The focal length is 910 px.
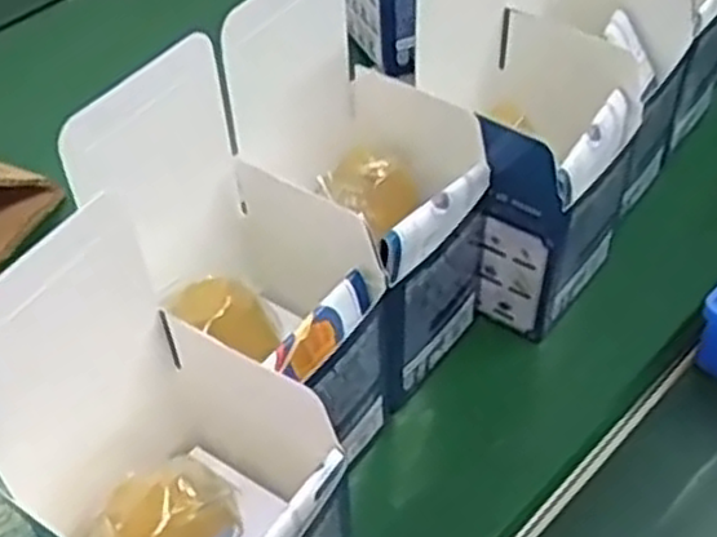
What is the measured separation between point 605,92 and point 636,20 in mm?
83

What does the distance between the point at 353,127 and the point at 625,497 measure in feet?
0.69

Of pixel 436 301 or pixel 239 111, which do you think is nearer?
pixel 239 111

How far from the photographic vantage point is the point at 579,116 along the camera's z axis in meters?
0.48

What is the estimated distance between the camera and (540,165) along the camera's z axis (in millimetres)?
399

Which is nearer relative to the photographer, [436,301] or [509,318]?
[436,301]

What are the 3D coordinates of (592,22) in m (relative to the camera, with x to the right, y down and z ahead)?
(0.132, -0.138, 0.532)

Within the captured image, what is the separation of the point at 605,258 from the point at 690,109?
0.436ft

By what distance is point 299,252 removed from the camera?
43.0cm

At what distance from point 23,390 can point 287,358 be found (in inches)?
4.06

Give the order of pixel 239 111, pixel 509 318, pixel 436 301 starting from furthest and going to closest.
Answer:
pixel 509 318 > pixel 436 301 > pixel 239 111

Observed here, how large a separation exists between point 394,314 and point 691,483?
0.15 m

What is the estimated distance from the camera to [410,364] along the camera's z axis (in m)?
0.44

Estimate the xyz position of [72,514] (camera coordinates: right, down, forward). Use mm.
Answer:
(-101, 87, 311)

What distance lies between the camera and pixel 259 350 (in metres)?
0.37

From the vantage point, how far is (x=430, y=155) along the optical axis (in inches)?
16.93

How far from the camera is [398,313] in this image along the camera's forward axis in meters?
0.40

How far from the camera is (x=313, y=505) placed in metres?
0.30

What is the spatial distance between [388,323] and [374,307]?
2.1cm

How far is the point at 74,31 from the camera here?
2.355ft

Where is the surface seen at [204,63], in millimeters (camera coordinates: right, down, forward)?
(-60, -79, 355)

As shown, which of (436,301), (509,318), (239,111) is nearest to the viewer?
(239,111)
